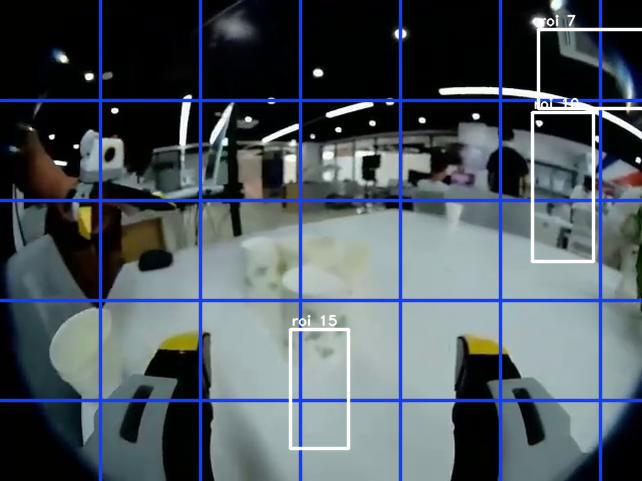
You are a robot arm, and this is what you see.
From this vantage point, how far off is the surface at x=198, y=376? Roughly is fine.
Approximately 6 cm.

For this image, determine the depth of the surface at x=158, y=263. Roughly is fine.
Roughly 35 cm.

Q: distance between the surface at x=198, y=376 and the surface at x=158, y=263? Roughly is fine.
roughly 43 cm

